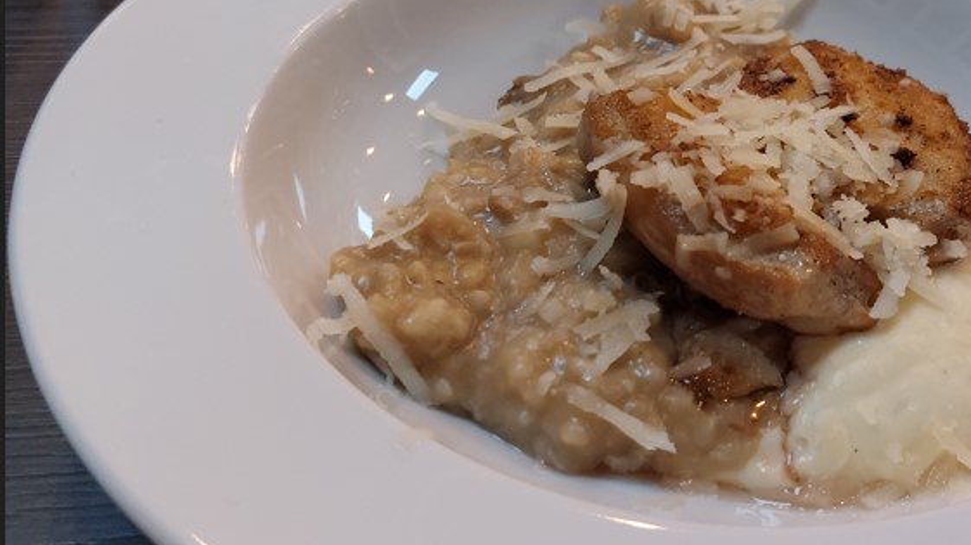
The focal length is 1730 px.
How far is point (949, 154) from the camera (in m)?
0.402
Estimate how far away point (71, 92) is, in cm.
37.8
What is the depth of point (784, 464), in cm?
37.5
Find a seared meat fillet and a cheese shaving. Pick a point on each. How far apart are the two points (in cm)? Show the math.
Seared meat fillet: pixel (767, 218), depth ≈ 37.2 cm
Cheese shaving: pixel (620, 419), depth ≈ 36.3 cm
Gap across the image ≈ 5.3 cm
Depth gap = 37.2 - 36.3 = 0.9 cm
Straight-line distance = √(gap across the image² + depth gap²) = √(5.3² + 0.9²) = 5.4 cm
